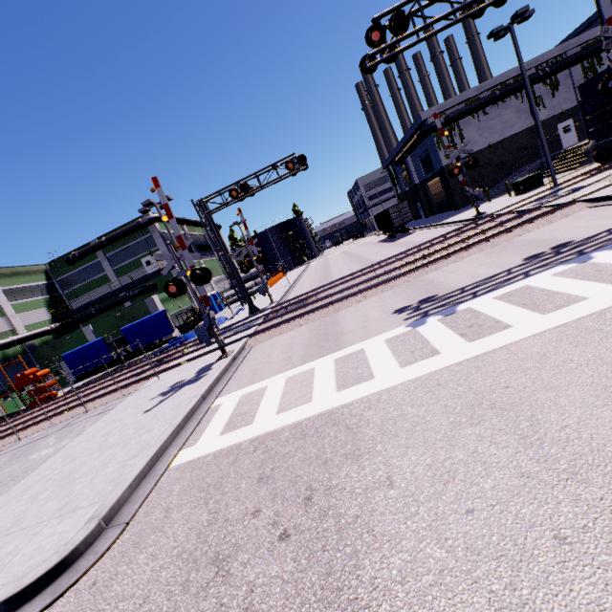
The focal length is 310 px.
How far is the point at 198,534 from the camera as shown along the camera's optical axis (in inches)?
165

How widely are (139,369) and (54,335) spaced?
2622cm

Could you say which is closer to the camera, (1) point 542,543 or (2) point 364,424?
(1) point 542,543

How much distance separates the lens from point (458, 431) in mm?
3951

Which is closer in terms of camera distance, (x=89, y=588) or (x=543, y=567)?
(x=543, y=567)

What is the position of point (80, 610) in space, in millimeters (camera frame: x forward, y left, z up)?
(3801, 2797, -3783)

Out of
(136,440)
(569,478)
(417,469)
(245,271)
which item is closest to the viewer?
(569,478)

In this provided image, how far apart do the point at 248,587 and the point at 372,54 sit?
13979 mm

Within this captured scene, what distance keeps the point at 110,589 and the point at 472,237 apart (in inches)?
672

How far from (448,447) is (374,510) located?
3.94 feet

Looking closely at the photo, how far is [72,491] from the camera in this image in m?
6.61

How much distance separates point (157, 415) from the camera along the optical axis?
9148 mm

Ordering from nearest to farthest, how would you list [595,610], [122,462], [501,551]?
[595,610] → [501,551] → [122,462]

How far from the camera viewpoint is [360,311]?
38.2 ft

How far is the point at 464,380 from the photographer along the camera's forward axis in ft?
16.1

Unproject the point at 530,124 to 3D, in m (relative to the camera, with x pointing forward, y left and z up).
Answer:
(31.73, -23.26, 18.79)

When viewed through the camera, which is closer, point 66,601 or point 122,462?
point 66,601

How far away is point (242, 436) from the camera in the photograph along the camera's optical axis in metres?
6.27

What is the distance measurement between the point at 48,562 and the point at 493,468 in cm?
628

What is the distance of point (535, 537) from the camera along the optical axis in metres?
2.52

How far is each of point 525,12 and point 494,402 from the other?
23.9 metres

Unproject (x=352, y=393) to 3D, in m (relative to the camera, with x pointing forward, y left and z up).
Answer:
(6.04, -0.91, -1.73)

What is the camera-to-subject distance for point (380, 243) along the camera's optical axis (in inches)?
1550
